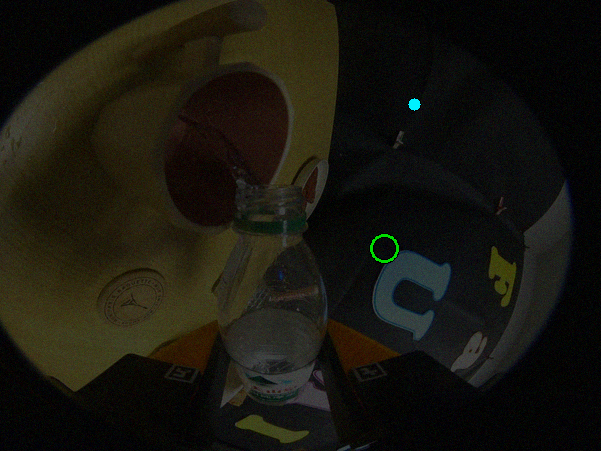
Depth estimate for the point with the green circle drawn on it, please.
63.8 centimeters.
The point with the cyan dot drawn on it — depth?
58.1 centimeters.
